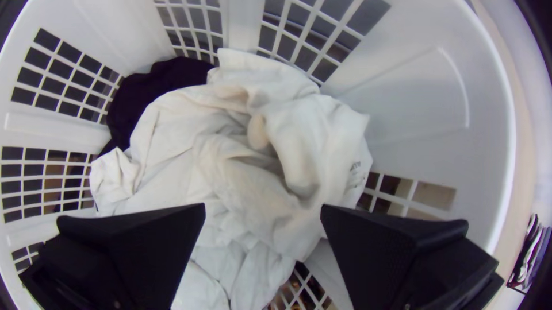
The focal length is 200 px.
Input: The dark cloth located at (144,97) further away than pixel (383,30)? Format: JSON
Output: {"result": true}
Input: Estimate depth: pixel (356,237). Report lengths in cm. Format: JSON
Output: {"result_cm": 7.2}
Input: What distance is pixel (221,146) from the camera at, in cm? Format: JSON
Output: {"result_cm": 21.9}
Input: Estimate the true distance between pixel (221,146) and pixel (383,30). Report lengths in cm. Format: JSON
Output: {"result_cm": 19.2}
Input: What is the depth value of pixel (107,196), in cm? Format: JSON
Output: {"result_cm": 23.3}
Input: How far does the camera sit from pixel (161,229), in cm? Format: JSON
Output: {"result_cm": 6.4}
